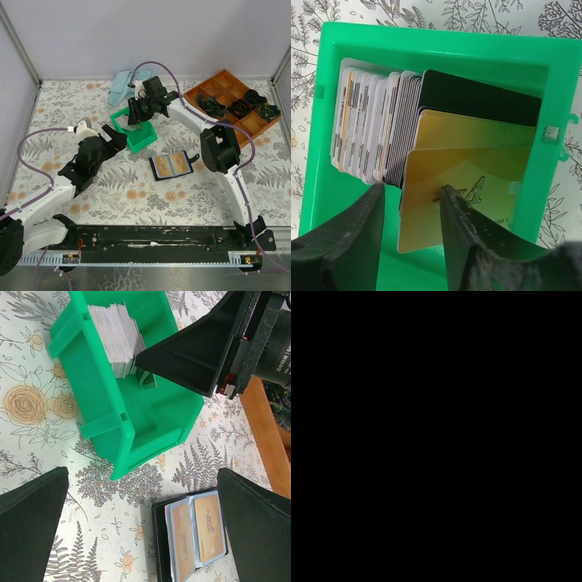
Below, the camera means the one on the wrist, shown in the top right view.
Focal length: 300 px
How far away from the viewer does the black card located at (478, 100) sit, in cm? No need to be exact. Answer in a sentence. The camera sees the black card located at (478, 100) at a depth of 15 cm.
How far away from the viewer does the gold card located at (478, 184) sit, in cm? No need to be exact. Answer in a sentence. The camera sees the gold card located at (478, 184) at a depth of 16 cm.
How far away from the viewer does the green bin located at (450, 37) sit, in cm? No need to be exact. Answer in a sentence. The camera sees the green bin located at (450, 37) at a depth of 13 cm.
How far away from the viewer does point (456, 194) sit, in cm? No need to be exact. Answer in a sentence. The camera sees point (456, 194) at a depth of 13 cm.
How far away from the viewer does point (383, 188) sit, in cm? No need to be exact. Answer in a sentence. The camera sees point (383, 188) at a depth of 14 cm.
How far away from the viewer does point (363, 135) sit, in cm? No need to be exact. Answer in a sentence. The camera sees point (363, 135) at a depth of 15 cm.
